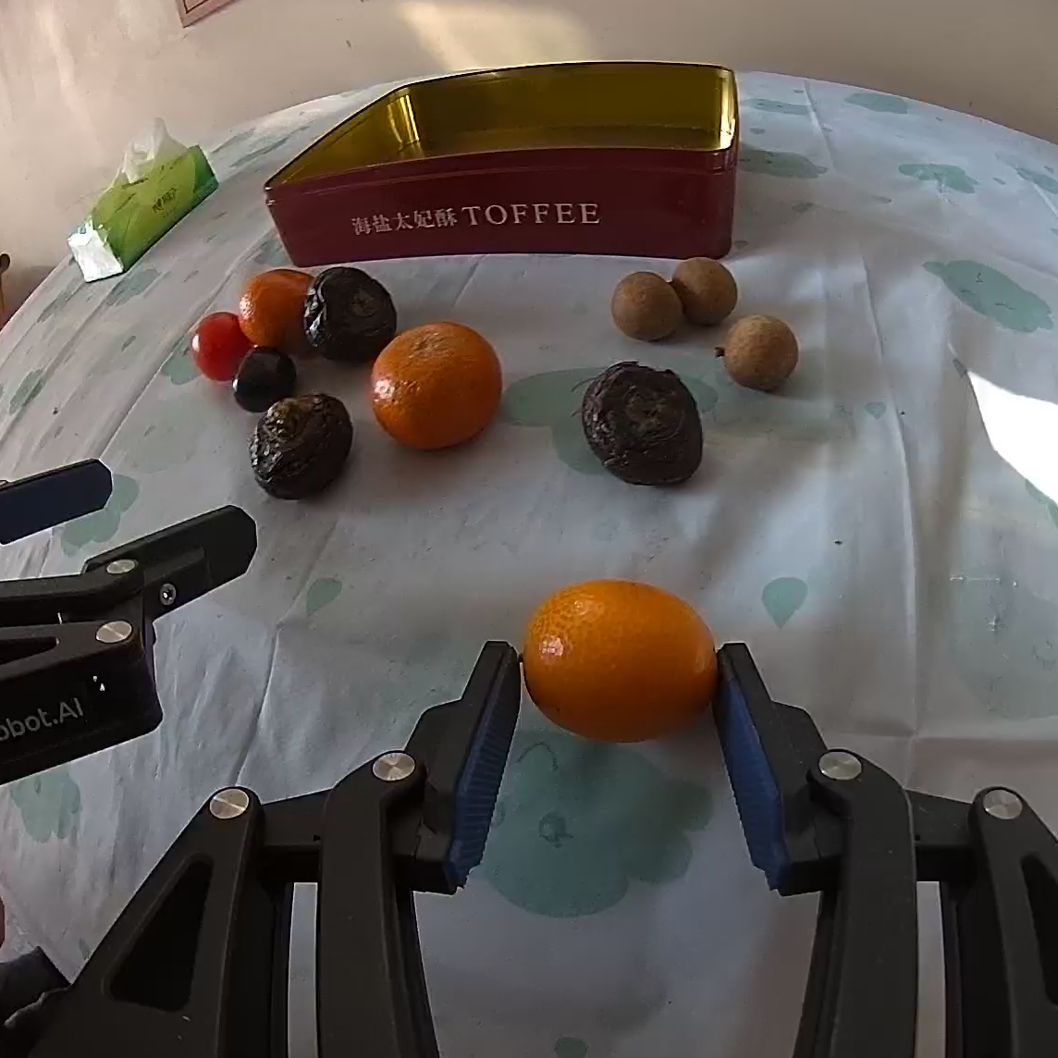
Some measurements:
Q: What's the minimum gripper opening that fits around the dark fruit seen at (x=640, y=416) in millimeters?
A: approximately 32 mm
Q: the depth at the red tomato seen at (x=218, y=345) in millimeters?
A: approximately 190 mm
